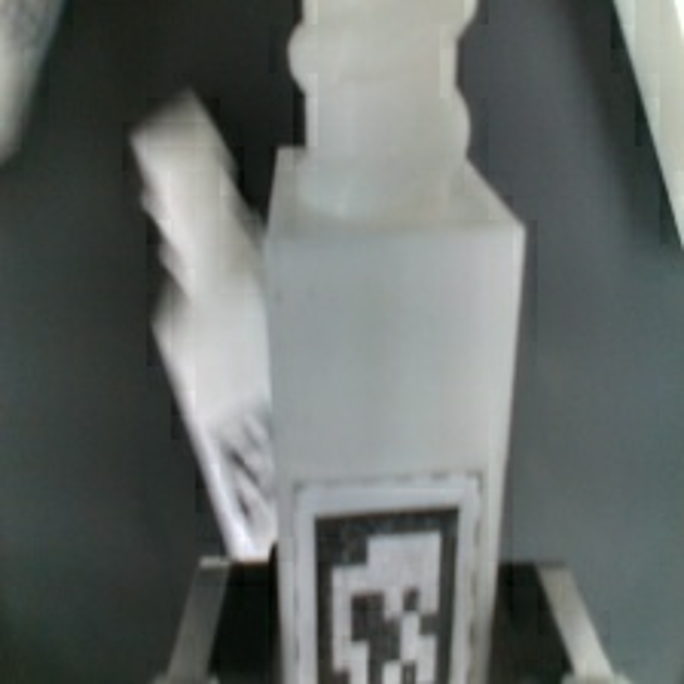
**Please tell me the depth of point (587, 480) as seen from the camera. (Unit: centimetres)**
Around 19.4 centimetres.

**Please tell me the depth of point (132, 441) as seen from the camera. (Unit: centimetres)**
Around 18.1 centimetres.

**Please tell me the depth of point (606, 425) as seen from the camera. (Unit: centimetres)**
Around 18.8 centimetres.

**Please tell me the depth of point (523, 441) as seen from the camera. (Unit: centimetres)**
Around 18.8 centimetres.

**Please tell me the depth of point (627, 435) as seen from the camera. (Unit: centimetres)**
Around 19.0 centimetres.

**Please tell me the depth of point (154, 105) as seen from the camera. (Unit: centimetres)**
Around 15.2 centimetres.

